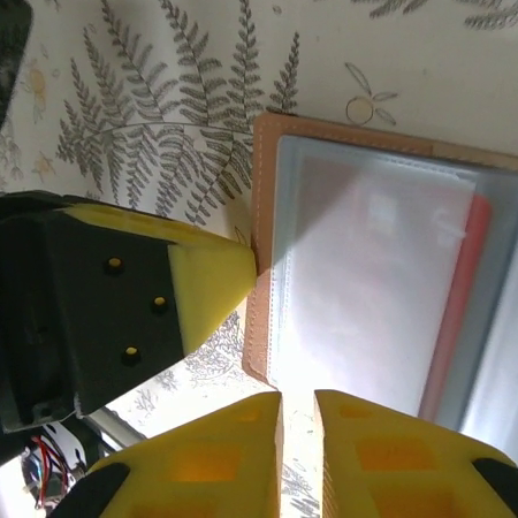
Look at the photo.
Prompt: Before grasping the red card seen at (x=462, y=282), what lateral and vertical alignment move is needed? Report lengths in centimeters. Return JSON. Count right and down as positive.
Response: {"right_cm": 4.2, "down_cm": -1.3}

Prompt: How far forward, along the gripper's axis, is the red card seen at (x=462, y=282) from the tips of the jaws? Report lengths in centimeters. Return JSON.
Response: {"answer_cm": 3.0}

